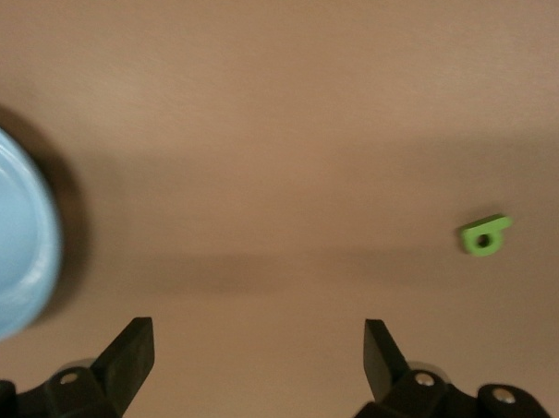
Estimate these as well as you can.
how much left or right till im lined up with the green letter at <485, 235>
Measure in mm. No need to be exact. Roughly 159mm right for the green letter at <485, 235>.
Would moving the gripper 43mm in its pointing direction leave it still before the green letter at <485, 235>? yes
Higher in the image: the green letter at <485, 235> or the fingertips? The green letter at <485, 235> is higher in the image.
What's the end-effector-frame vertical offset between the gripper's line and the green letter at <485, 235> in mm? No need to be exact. I'd say 31mm up.
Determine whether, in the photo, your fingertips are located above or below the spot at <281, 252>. The fingertips appear below the spot at <281, 252> in the photo.
